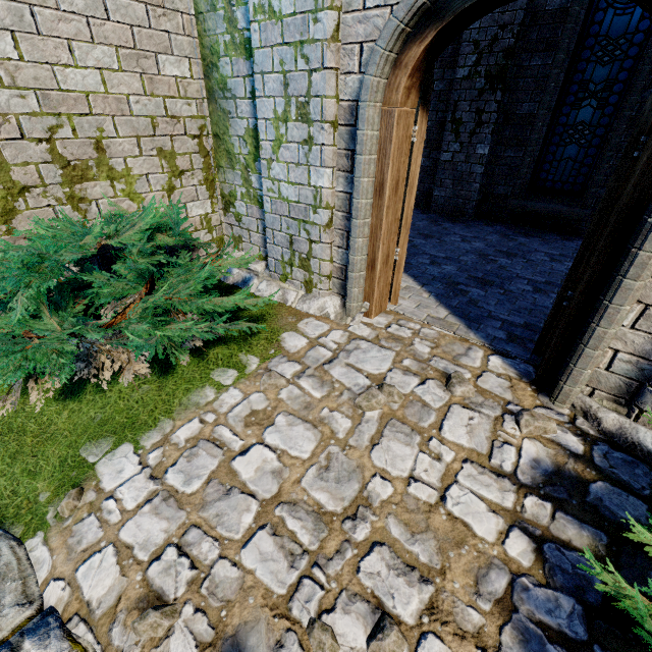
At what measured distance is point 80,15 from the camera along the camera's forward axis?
9.57ft

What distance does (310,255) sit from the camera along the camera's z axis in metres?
3.71

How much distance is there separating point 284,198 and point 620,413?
3584 millimetres

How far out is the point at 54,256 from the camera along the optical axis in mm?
2428

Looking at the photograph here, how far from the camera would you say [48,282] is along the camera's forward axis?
2.24 metres

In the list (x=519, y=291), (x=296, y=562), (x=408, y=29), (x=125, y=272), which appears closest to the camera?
(x=296, y=562)

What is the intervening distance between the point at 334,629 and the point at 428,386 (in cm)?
178

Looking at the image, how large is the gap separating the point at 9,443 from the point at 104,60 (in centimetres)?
358

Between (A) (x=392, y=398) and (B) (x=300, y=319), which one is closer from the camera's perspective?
(A) (x=392, y=398)

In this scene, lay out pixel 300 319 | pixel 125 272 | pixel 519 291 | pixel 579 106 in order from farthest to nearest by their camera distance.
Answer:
pixel 579 106
pixel 519 291
pixel 300 319
pixel 125 272

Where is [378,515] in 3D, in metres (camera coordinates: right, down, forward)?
(0.34, 1.23, 2.11)

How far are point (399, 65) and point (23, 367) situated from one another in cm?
340

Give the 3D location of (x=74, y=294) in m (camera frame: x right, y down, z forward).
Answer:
(-2.22, -0.27, 2.88)

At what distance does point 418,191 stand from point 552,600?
27.1 ft

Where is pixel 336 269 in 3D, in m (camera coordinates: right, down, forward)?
(0.12, -0.64, 3.71)

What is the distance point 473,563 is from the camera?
1893 millimetres

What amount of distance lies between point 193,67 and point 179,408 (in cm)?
384

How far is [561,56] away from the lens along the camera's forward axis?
561 centimetres

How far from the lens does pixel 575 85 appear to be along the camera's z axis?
20.1 feet

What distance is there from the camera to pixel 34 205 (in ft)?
10.2

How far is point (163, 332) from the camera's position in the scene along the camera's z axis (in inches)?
94.9

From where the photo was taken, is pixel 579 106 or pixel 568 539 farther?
pixel 579 106

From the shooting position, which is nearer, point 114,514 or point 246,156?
point 114,514
